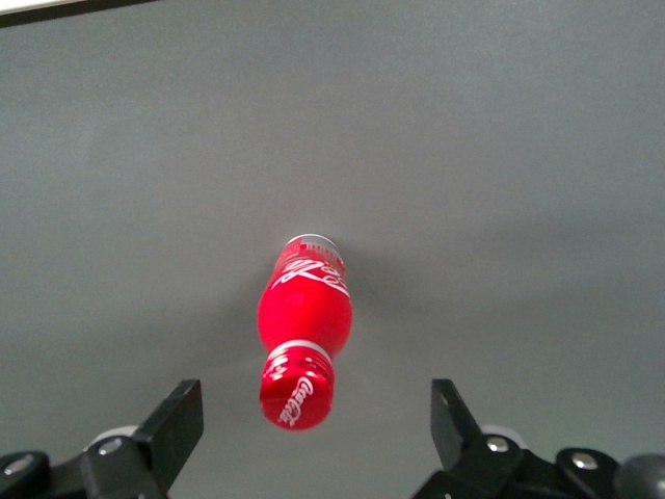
distance from camera to point 337,194? Answer: Approx. 315 mm.
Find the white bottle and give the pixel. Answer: Not found.
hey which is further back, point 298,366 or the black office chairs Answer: Not in this picture.
how far away is point 261,280 from the camera in this shot Answer: Approx. 326 mm.
Give the pixel coordinates of the coke bottle. Answer: 303,333
